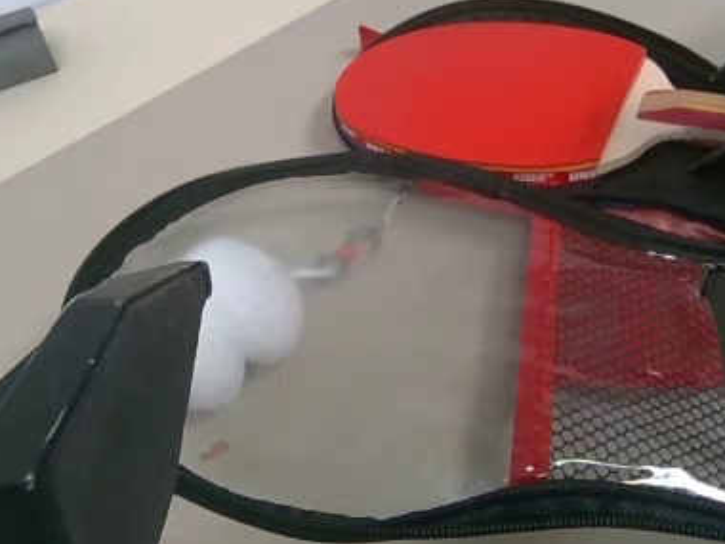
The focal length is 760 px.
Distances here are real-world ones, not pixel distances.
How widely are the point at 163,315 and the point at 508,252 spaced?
0.242 meters

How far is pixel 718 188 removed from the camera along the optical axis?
1.029 feet

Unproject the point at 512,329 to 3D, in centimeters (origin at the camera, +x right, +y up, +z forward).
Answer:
(5.7, -2.1, 28.4)

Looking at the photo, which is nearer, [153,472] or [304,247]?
[153,472]

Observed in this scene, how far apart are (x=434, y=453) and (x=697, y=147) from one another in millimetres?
197

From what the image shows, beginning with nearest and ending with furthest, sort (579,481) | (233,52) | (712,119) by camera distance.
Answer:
(579,481), (712,119), (233,52)

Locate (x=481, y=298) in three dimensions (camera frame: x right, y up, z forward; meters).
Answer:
(0.047, -0.010, 0.298)

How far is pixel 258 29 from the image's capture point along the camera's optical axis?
53.2 cm

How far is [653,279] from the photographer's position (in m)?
0.282

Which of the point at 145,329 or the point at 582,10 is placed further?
the point at 582,10

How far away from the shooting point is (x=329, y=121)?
0.422 metres

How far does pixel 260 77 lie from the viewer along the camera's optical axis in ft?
1.558

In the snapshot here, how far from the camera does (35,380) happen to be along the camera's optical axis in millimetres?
68

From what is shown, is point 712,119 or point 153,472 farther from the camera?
point 712,119

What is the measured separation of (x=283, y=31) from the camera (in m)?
0.517

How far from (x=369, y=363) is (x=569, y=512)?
9.5 cm

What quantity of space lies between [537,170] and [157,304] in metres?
0.281

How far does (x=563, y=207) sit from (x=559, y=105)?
87 millimetres

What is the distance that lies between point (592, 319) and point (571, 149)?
107 mm

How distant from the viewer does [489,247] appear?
32.0 cm

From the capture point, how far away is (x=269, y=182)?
1.252ft

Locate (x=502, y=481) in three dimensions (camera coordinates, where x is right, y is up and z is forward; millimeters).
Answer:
(43, -65, 235)

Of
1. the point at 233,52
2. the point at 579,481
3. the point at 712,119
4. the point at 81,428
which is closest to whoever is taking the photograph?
the point at 81,428
